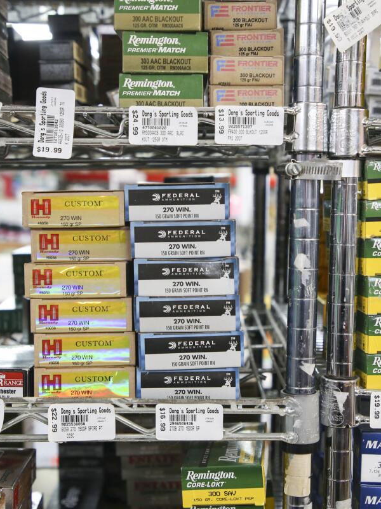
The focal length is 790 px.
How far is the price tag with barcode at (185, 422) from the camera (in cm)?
67.2
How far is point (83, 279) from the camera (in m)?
0.69
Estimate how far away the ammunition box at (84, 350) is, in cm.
69.4
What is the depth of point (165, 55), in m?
0.69
